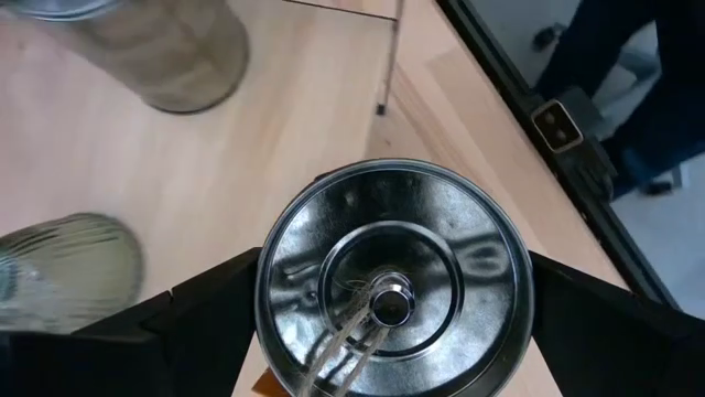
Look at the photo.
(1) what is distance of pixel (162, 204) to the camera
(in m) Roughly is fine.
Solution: 0.21 metres
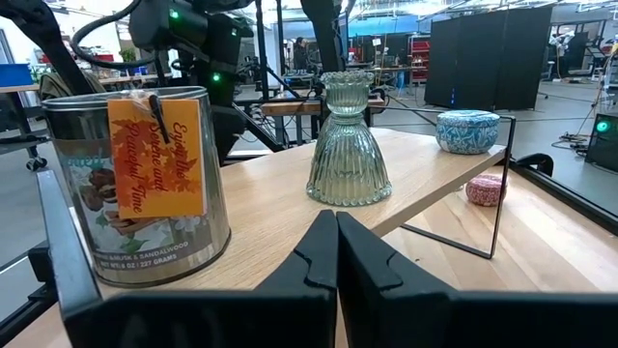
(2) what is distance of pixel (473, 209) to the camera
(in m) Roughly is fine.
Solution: 0.53 metres
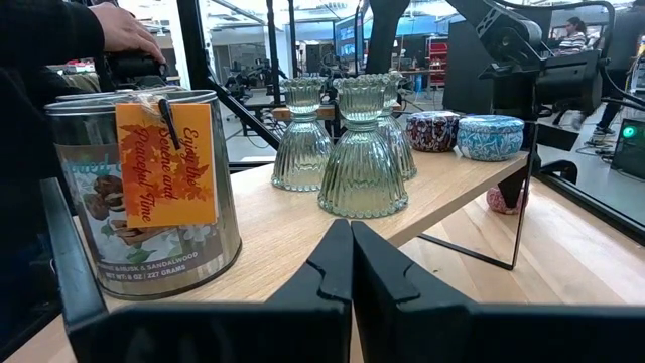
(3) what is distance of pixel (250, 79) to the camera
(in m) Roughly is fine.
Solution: 2.29 metres
